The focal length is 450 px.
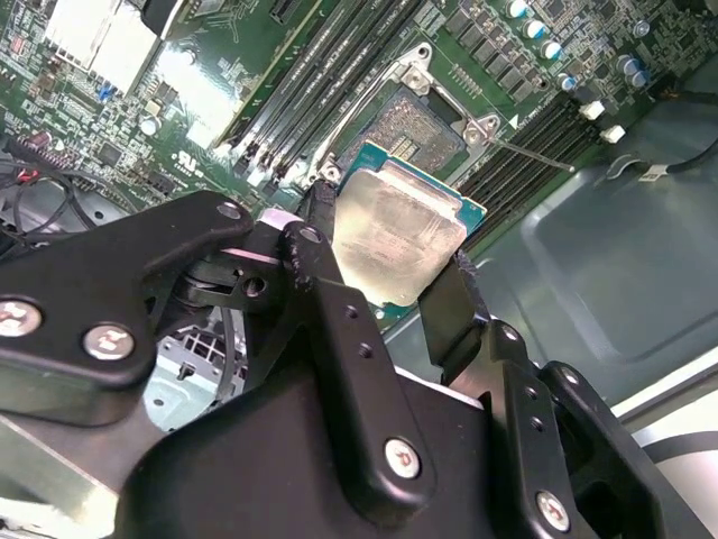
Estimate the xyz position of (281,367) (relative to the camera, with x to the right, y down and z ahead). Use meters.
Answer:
(-0.016, 0.021, 0.095)

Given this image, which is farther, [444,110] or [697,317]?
[444,110]

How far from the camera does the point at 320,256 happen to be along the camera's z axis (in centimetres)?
10.5

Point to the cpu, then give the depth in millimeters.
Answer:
[398, 230], 142 millimeters

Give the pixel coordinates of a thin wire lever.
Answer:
(537, 153)

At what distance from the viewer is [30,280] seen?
0.202 ft

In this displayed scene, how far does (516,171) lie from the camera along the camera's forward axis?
268mm

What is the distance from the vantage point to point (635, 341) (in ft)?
0.605

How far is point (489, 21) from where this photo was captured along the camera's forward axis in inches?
8.81

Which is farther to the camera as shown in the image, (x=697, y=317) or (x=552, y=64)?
(x=552, y=64)

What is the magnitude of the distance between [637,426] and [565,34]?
0.191 metres

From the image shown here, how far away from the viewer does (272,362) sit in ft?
0.314

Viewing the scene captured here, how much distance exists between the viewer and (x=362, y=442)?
0.199ft

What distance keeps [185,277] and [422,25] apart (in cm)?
19.2

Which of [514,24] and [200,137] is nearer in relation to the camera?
[514,24]

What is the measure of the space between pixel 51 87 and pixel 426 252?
0.755ft

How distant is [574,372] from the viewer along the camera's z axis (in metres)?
0.116

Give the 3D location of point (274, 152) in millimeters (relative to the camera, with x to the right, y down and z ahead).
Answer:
(-48, -67, 261)
